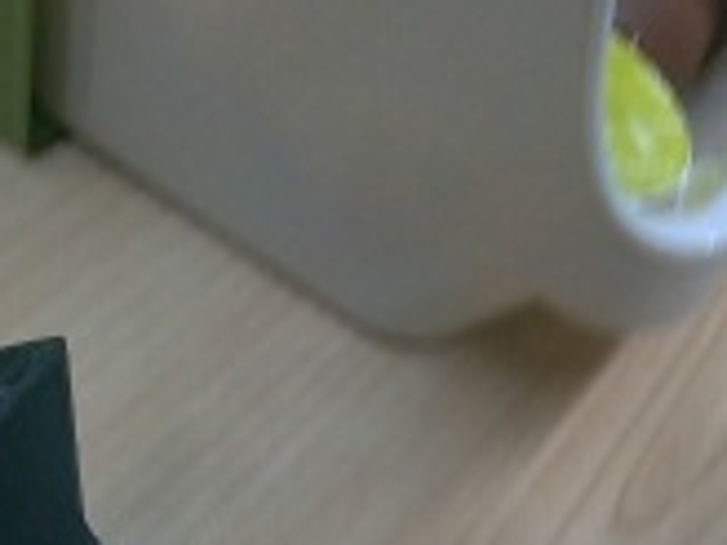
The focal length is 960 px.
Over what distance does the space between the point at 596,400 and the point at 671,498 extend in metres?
0.022

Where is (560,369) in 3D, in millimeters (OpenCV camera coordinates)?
(36, 18, 173)

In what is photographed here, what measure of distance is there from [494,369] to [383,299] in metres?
0.025

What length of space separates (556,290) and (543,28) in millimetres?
39

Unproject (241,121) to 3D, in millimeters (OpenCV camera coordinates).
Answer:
(-20, -24, 160)

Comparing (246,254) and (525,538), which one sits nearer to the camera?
(525,538)

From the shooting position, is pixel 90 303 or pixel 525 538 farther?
pixel 90 303

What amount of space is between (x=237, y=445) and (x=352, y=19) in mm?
75

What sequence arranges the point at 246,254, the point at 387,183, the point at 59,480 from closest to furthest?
the point at 59,480 → the point at 387,183 → the point at 246,254

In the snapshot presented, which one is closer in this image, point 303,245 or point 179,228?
point 303,245

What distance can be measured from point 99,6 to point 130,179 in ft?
0.157

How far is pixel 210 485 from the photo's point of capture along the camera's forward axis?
0.158m

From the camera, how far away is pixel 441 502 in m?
0.156

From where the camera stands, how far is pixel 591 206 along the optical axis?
0.383 feet

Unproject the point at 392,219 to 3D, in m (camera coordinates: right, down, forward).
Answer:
(0.005, -0.008, 0.150)

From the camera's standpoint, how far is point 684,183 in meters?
0.140

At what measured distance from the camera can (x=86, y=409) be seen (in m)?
0.168

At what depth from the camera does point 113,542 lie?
0.498 ft

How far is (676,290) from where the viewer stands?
0.124 metres

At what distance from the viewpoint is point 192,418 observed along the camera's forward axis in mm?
167

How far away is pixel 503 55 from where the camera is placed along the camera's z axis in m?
0.113

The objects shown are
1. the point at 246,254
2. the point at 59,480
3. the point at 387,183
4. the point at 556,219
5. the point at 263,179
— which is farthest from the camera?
the point at 246,254

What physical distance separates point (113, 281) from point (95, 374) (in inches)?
0.85
